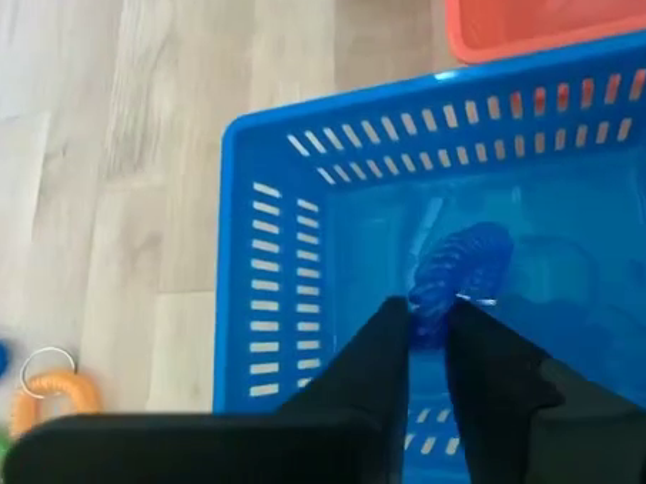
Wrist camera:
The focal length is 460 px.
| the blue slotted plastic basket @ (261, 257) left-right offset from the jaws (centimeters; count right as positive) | -5 |
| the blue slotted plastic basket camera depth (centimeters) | 16 |
